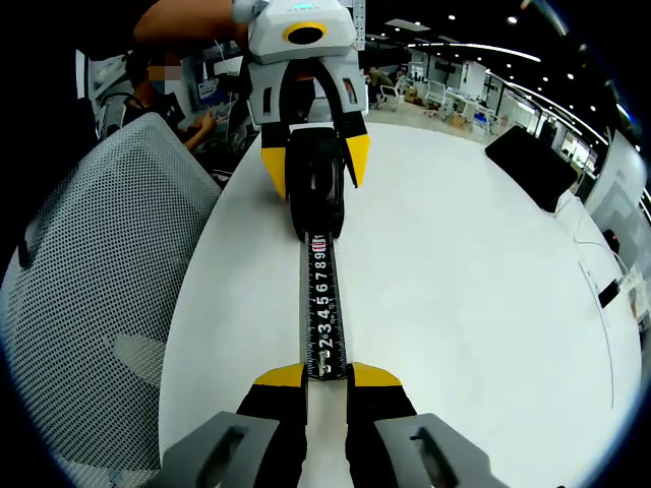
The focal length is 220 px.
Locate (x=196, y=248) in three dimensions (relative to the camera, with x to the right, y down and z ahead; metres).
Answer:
(-0.136, -0.009, 0.195)

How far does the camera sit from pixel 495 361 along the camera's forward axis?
4.59 inches

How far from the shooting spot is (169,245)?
0.195 meters

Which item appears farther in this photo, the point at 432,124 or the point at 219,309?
the point at 432,124

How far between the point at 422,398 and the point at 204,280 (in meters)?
0.197

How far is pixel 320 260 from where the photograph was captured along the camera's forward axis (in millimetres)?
166

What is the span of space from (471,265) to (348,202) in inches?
5.76

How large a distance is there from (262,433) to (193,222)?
25.9 centimetres

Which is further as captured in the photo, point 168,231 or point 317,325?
point 168,231

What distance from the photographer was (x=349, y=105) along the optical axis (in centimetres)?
14.4

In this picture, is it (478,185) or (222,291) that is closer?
(222,291)

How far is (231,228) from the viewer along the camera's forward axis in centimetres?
21.2

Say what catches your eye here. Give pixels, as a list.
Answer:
- mesh chair (102, 265)

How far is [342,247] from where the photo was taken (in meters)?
0.192

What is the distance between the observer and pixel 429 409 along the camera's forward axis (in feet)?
0.341

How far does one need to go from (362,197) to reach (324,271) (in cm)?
11.9

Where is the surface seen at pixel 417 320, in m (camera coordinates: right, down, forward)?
(0.067, 0.048, 0.146)

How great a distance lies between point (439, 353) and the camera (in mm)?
128
